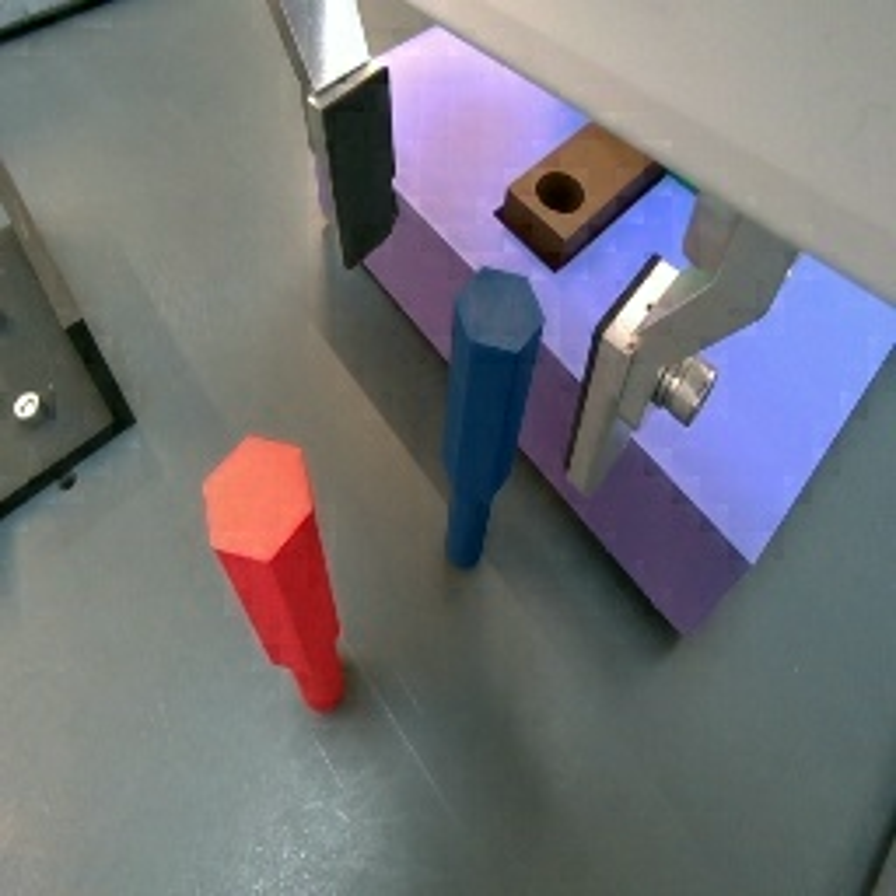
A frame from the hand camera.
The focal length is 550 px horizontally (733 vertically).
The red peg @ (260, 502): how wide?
around 0.019 m
